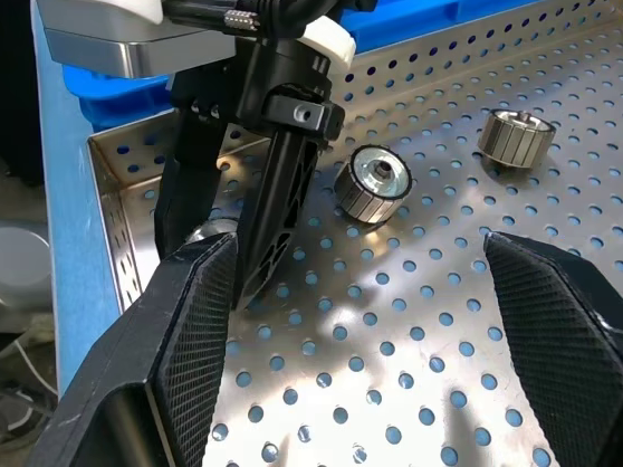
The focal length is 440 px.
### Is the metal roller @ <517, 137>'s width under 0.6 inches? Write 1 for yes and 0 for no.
0

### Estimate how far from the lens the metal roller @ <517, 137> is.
Around 221 millimeters

